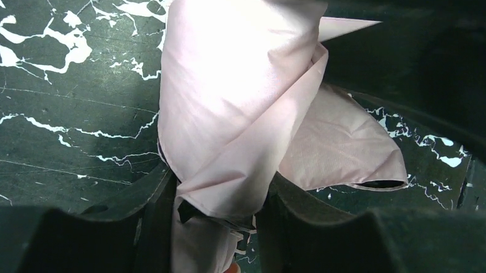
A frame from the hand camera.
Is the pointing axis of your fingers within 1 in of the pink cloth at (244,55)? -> No.
